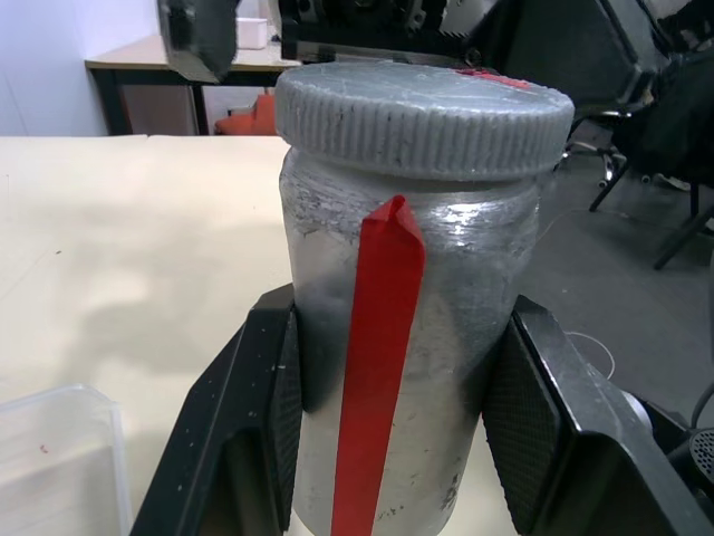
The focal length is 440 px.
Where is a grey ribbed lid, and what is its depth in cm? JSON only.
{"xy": [420, 122], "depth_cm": 5.6}
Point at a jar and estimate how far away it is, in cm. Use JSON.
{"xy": [457, 142], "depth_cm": 5.7}
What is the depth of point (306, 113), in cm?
6.3
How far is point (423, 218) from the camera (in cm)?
6.1
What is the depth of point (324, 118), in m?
0.060
